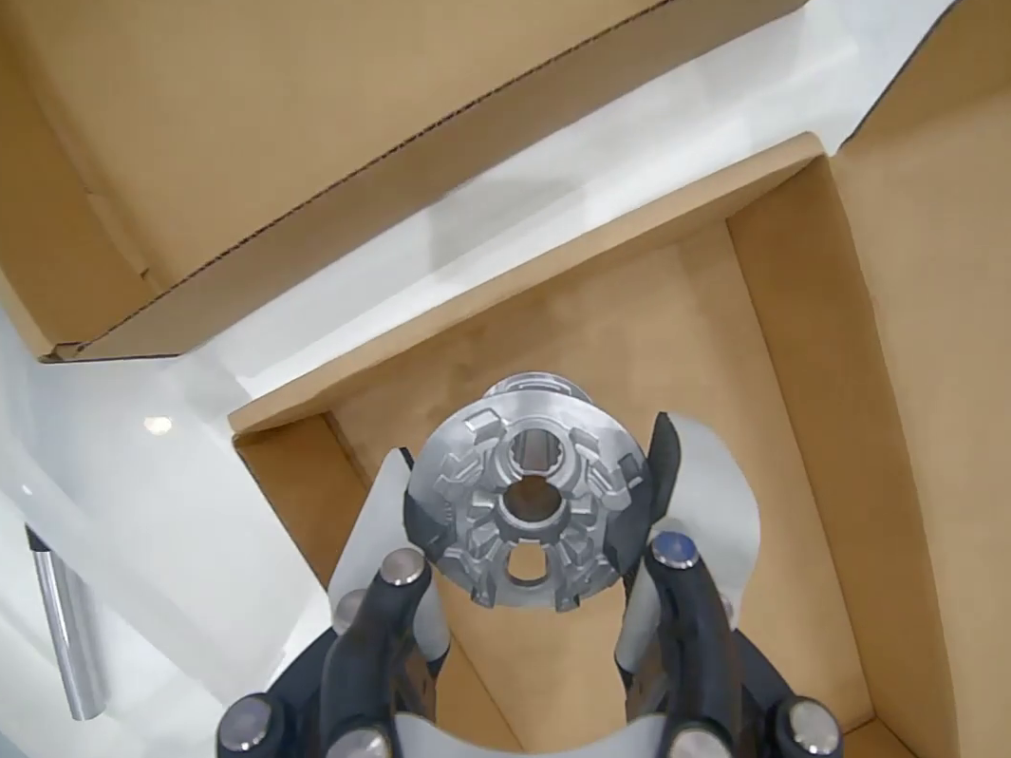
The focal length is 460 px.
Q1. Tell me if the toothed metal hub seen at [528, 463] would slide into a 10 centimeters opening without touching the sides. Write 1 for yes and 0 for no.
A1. 1

